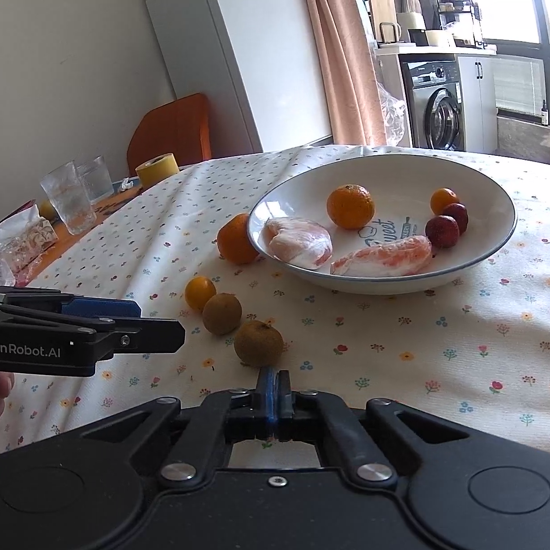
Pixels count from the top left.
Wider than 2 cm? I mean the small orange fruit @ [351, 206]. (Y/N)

Y

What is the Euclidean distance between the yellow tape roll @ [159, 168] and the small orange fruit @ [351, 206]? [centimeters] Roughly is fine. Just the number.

45

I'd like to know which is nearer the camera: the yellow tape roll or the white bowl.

white bowl

